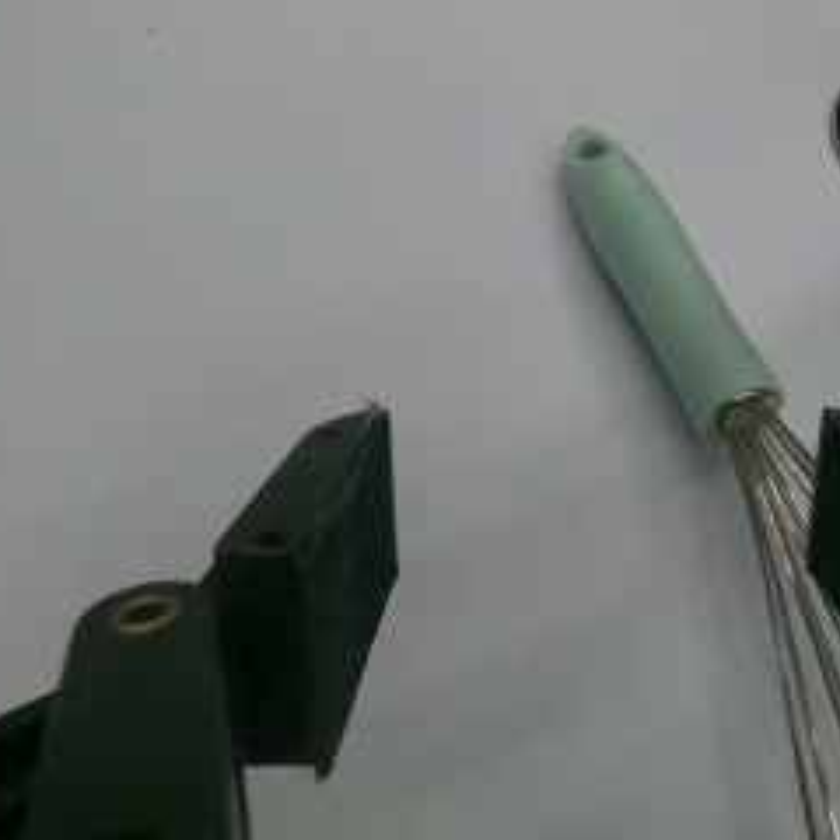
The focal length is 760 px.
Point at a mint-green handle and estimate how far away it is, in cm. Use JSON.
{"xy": [670, 306], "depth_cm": 19.8}
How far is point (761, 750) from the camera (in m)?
0.156
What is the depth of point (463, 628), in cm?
16.4
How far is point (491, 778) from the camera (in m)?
0.148
